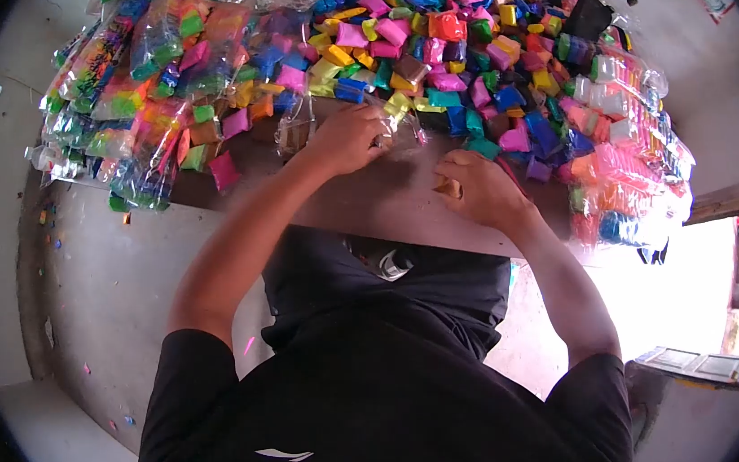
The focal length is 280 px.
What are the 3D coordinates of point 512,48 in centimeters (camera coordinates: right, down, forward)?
(27.2, -34.6, 38.9)

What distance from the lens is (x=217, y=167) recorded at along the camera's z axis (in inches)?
17.68

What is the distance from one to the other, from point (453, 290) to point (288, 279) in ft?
1.068

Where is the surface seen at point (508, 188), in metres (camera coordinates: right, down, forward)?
(0.186, -0.055, 0.333)

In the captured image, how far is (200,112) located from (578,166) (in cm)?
73.2

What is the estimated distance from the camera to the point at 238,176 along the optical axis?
0.475 meters

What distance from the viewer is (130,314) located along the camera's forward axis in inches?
39.67

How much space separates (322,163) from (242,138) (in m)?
0.252

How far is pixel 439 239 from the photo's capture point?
0.465 m

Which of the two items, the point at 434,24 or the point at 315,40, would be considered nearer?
the point at 434,24

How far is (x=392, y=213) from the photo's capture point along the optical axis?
1.555 ft

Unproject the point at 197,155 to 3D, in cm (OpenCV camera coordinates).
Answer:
(-33.8, -14.3, 44.9)

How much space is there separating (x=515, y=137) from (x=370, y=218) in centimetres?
32.5

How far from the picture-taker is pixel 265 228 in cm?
34.4

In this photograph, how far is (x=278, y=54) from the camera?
17.31 inches

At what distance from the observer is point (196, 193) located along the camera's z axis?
45.6cm

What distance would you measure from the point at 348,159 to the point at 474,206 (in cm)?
18.8

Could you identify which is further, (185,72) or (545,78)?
(545,78)

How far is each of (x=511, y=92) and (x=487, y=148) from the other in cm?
13.2

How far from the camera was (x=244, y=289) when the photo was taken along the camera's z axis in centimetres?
31.7
